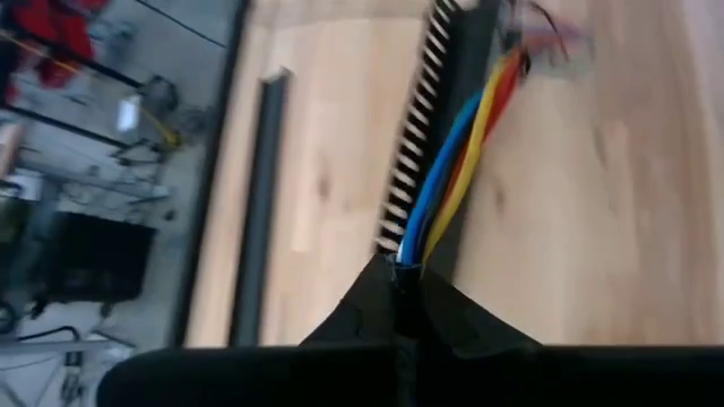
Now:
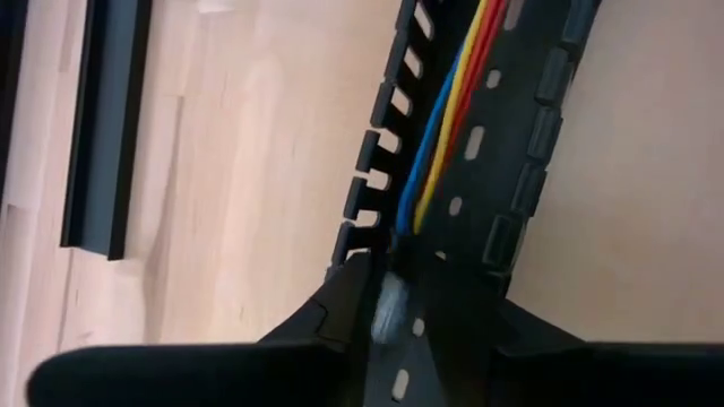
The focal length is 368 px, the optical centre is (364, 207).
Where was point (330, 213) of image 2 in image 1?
hidden
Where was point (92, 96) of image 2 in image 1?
[239, 295]
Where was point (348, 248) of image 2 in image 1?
on the gripper
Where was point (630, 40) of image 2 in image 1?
[479, 274]
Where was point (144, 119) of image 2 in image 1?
[267, 308]
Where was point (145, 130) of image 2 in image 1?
[268, 314]
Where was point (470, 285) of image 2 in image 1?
on the gripper
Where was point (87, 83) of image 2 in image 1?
[237, 288]
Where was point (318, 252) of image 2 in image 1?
hidden
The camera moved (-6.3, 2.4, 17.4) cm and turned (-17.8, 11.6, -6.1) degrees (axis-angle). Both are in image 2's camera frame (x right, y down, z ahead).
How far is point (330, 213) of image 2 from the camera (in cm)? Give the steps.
Match in image 1: hidden, so can't triangulate
Depth by eye ≈ 16.8 cm
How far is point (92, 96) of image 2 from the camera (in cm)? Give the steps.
Match in image 1: (239, 295)
Lens distortion: small
Corrected for the turn = (239, 295) rotated by (17.8, -11.6, 6.1) degrees = (148, 163)
Disparity in y = 163 - 96 = 67 px
Pixels from centre = 163 - 207 = -44 px
Depth = (focal length × move down - pixels from centre × move ahead) / disparity = (368 × 2.4 - (-44) × 17.4) / 67 = (883.2 - (-765.6)) / 67 = 1648.8 / 67 = 24.6 cm
